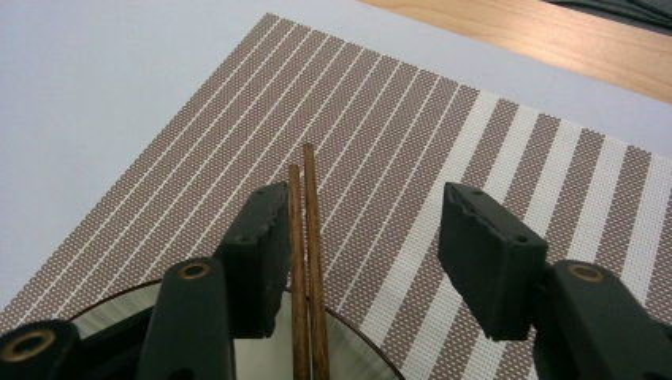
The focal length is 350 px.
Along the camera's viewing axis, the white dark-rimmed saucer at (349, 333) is eleven centimetres out.
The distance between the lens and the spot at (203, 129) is twenty centimetres.
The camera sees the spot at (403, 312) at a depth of fifteen centimetres.
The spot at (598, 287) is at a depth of six centimetres.
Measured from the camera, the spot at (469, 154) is eighteen centimetres away.
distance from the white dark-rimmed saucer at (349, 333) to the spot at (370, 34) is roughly nineteen centimetres
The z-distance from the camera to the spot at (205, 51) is twenty-three centimetres.
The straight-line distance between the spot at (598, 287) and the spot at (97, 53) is twenty-nine centimetres.
